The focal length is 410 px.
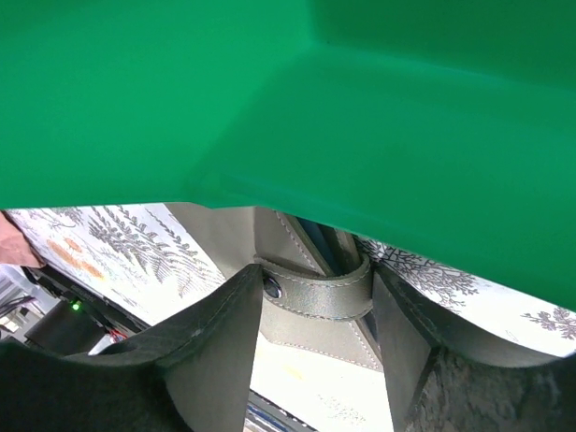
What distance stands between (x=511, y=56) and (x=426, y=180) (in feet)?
0.099

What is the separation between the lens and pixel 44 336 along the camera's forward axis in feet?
1.423

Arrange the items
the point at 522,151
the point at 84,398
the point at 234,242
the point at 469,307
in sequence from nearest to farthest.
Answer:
1. the point at 84,398
2. the point at 522,151
3. the point at 469,307
4. the point at 234,242

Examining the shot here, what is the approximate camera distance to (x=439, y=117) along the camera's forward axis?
3.05 inches

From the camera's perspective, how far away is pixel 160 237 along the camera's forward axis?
0.779 ft

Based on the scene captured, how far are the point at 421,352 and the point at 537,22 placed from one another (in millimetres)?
64

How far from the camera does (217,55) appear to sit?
7.9cm

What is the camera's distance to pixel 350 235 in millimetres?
137

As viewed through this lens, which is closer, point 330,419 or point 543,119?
point 543,119

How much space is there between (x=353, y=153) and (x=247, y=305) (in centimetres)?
5.9

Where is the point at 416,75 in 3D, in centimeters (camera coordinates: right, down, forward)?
(2.8, -3.0, 8.5)

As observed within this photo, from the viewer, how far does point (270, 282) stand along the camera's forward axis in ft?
0.489

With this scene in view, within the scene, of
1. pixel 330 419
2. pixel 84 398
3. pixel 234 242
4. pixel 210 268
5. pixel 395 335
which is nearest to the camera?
pixel 84 398

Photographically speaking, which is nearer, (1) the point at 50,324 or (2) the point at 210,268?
(2) the point at 210,268

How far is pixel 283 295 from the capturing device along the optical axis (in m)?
0.148

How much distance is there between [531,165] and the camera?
67mm

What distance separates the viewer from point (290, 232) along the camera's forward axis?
0.430 ft

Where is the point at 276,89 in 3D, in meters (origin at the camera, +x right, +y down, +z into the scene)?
(-0.002, -0.028, 0.091)

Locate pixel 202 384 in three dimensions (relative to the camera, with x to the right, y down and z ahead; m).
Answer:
(-0.016, 0.031, 0.076)

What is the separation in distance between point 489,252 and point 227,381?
0.066 metres

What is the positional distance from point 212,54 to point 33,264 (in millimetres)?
475

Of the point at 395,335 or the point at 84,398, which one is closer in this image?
the point at 84,398
